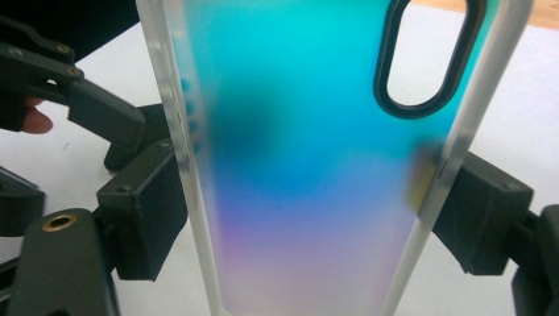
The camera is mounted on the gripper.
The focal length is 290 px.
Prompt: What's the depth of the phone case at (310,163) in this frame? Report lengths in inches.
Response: 3.1

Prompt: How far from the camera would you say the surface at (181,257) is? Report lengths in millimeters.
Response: 205

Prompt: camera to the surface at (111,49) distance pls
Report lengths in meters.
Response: 0.405

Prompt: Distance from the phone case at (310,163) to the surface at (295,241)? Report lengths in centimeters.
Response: 3.1

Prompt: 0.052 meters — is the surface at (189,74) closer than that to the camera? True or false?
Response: false

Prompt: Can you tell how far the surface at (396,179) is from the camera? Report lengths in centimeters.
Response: 8.0

